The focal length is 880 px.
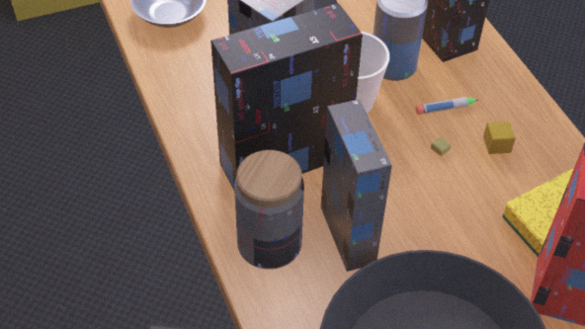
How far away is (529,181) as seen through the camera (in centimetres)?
108.4

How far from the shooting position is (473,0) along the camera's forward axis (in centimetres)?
114.6

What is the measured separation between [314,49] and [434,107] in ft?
0.904

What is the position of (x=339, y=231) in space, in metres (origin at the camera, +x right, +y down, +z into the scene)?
(0.053, 0.075, 0.987)

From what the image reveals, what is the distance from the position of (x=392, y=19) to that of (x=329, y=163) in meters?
0.248

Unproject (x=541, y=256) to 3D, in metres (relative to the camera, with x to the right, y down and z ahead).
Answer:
(0.280, 0.104, 0.980)

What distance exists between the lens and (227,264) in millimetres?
1002

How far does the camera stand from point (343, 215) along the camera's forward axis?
953mm

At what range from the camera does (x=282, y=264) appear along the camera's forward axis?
989mm

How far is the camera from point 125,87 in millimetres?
2477

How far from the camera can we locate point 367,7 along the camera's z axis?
1.288 m

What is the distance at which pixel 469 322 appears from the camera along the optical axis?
0.953m

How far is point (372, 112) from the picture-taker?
1.154 m

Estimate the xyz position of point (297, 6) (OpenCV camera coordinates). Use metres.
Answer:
(0.006, -0.179, 0.993)
